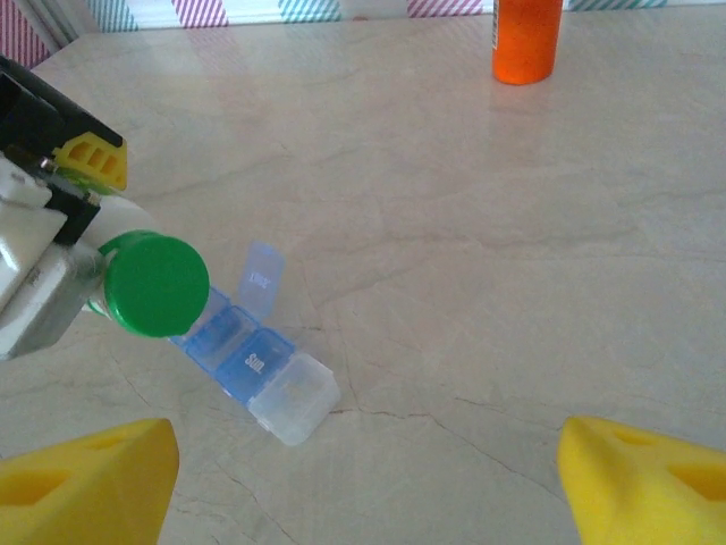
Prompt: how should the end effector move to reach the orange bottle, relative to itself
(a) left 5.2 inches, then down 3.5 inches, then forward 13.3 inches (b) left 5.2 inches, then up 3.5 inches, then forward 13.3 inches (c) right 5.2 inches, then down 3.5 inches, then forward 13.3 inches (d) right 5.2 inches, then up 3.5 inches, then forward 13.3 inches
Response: (d) right 5.2 inches, then up 3.5 inches, then forward 13.3 inches

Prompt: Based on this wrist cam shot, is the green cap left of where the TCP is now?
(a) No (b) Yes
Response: (b) Yes

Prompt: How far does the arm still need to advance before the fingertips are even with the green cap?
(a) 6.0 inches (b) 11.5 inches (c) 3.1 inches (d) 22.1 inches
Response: (c) 3.1 inches

